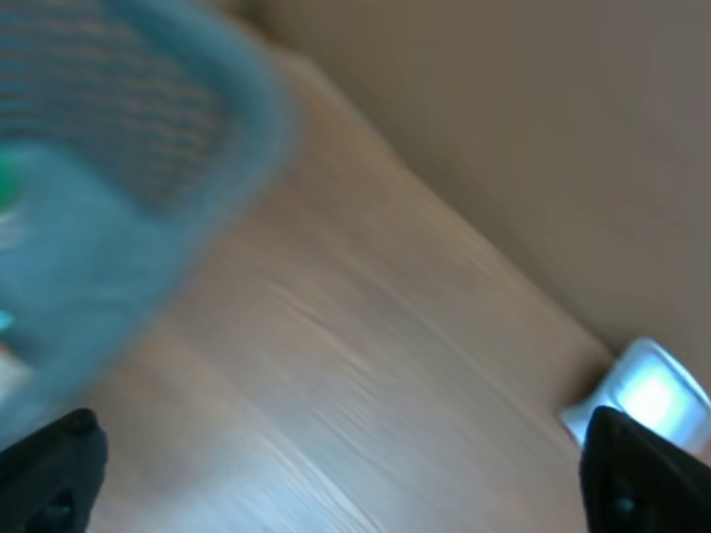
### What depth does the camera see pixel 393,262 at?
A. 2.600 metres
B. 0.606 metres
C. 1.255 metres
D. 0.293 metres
B

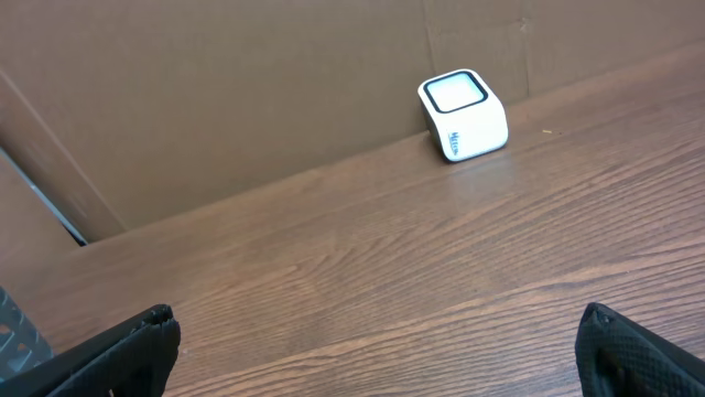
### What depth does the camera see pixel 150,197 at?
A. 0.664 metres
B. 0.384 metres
A

